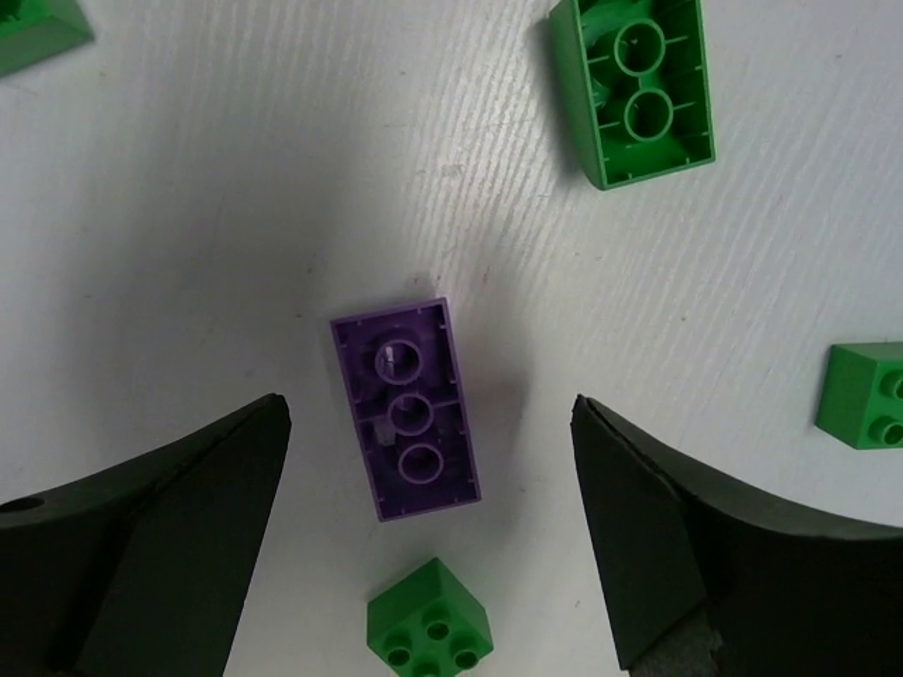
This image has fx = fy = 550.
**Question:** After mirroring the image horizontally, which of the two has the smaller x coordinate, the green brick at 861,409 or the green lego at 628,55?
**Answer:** the green brick

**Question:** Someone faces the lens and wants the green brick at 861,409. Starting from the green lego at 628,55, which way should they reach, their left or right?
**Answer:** left

